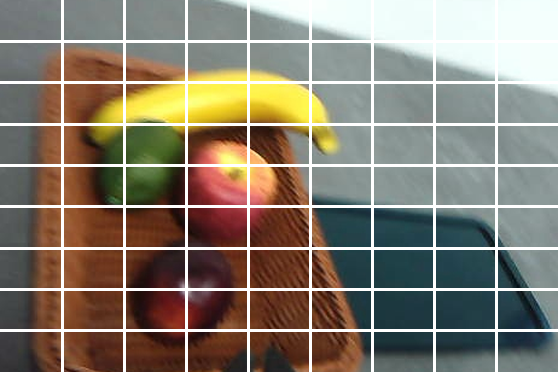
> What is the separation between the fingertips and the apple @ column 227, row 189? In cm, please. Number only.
26.6
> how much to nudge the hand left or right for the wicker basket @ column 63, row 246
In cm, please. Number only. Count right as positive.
-11.5
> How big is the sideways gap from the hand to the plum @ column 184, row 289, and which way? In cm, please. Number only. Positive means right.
-4.6
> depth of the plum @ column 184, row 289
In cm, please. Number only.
32.5
